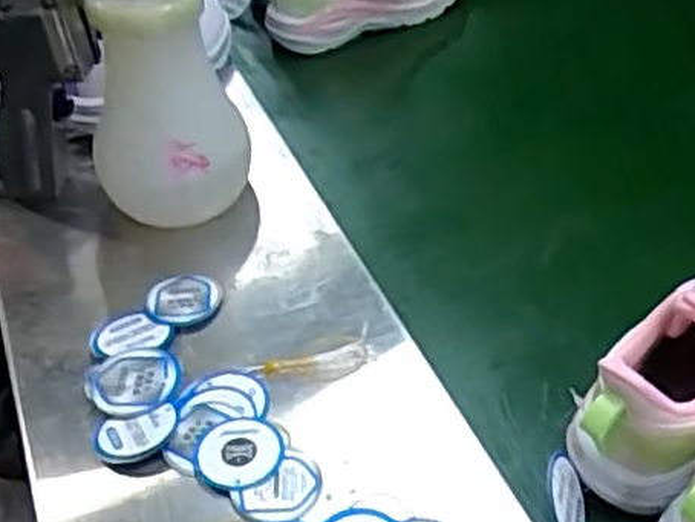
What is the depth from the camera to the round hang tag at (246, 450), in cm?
52.0
